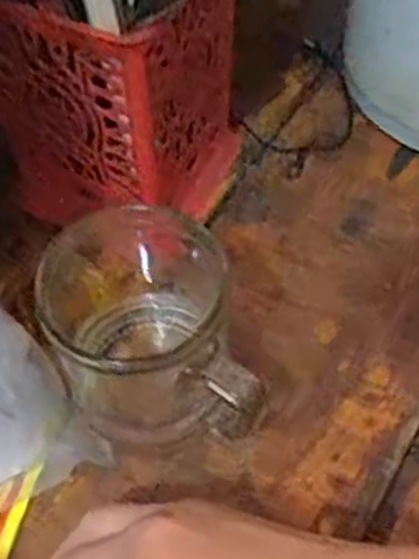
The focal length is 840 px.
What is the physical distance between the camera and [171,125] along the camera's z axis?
0.395m

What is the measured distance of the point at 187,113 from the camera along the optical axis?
0.409 m

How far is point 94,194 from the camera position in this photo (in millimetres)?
429

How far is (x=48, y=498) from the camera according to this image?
36.1 centimetres

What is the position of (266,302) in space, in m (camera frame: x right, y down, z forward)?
(0.028, 0.012, 0.418)

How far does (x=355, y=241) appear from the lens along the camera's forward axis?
0.436 metres

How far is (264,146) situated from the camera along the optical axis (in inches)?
18.88

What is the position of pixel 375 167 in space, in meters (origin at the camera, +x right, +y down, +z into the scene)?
(0.090, -0.061, 0.464)

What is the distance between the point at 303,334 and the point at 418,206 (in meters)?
0.100

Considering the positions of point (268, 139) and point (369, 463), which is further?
point (268, 139)

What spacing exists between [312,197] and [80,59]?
15.8 centimetres

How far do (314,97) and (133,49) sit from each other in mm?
186

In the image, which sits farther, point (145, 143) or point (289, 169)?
point (289, 169)

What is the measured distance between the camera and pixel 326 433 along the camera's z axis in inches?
14.82

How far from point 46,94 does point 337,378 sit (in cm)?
18.4

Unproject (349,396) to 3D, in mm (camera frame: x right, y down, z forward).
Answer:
(65, 54, 385)

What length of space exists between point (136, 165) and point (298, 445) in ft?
0.483

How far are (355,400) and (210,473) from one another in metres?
0.075

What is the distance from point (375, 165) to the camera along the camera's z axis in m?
0.465

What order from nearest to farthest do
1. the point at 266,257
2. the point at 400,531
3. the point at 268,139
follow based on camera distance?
the point at 400,531 → the point at 266,257 → the point at 268,139

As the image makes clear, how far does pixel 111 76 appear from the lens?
0.349 m

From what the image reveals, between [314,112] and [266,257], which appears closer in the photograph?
[266,257]

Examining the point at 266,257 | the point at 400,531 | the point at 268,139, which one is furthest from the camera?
the point at 268,139
